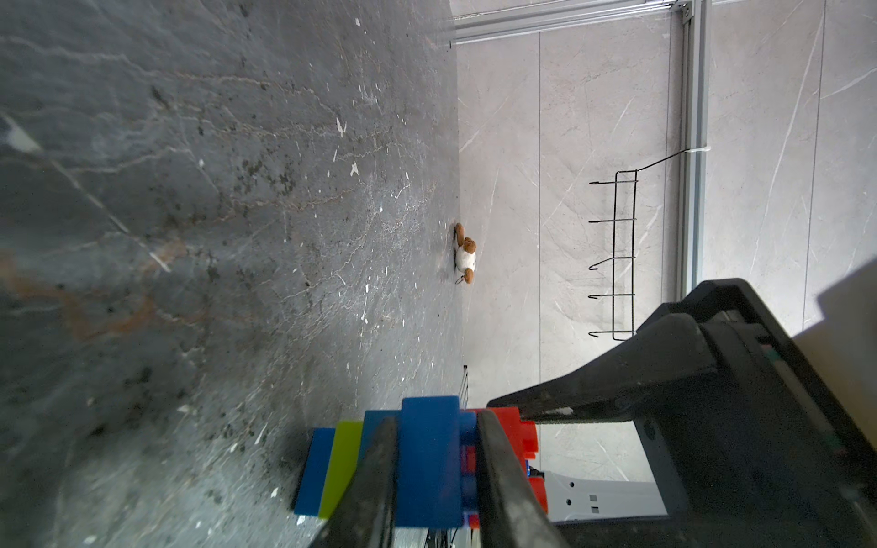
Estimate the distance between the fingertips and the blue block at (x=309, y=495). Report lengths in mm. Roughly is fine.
79
